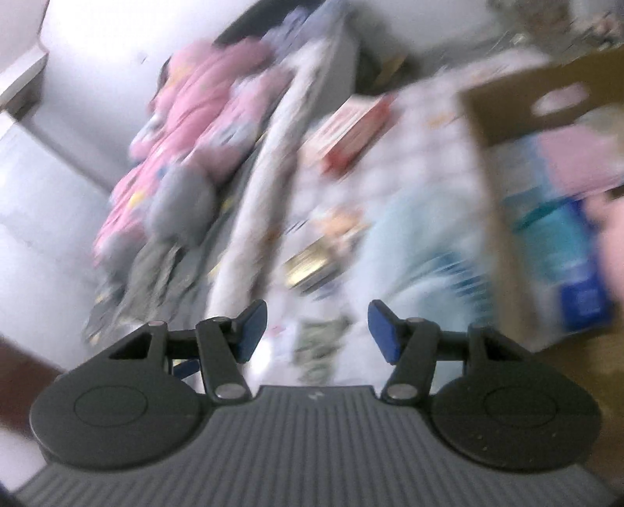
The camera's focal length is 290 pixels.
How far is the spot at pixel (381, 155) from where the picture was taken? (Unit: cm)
48.7
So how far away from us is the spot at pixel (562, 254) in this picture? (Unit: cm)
18.9
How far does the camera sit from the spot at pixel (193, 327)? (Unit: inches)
18.3
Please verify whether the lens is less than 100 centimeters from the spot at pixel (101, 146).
no
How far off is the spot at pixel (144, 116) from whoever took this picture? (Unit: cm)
253.0
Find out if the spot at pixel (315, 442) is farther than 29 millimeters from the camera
yes
